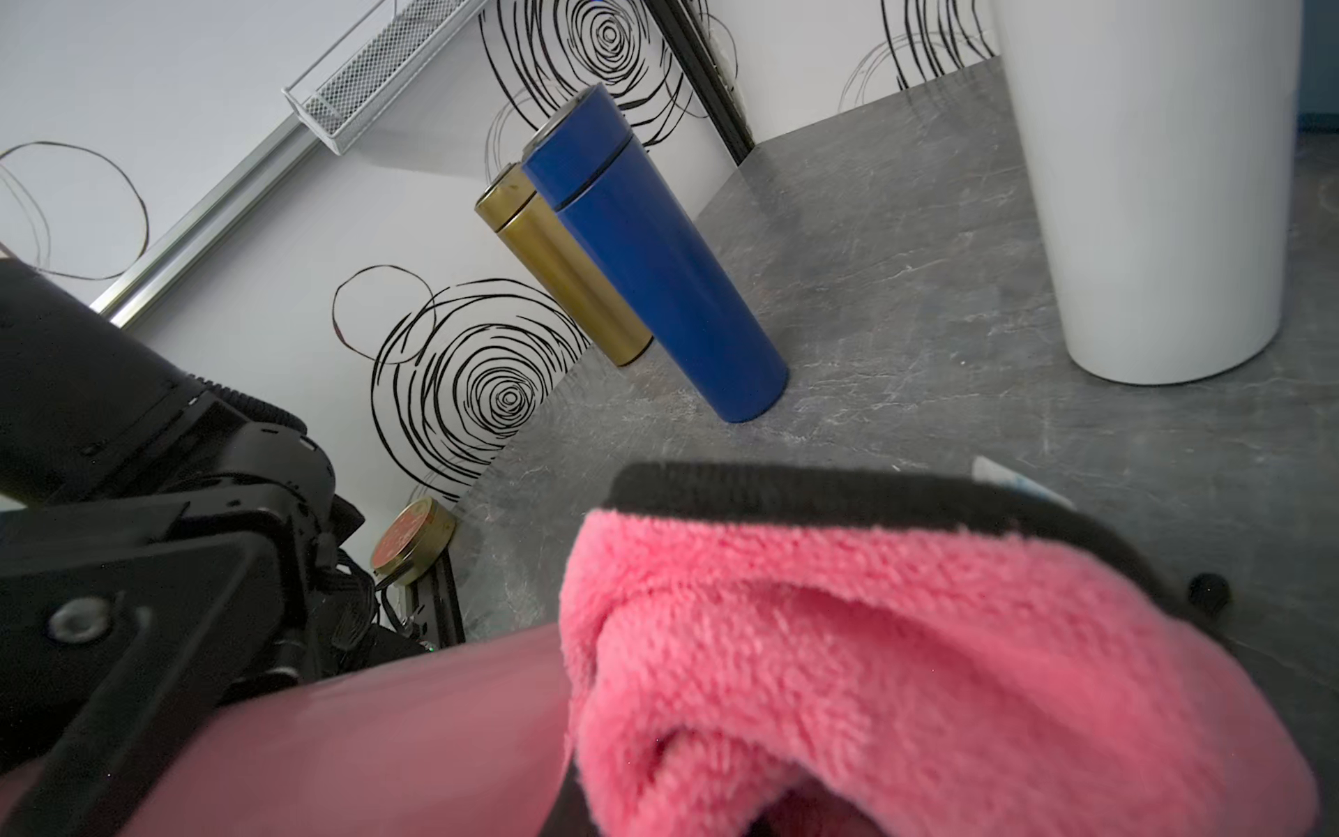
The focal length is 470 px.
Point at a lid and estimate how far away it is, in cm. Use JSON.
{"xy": [579, 141], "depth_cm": 24.6}
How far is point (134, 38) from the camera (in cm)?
46.0
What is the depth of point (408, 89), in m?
0.573
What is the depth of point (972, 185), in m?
0.355
